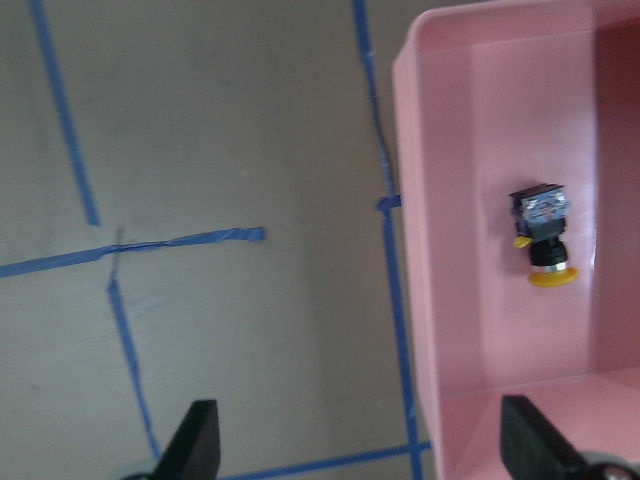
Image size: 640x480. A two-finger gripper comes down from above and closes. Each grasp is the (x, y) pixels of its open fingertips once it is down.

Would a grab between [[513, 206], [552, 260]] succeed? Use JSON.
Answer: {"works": false, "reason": "too_narrow"}

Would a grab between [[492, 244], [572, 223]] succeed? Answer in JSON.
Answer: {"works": true}

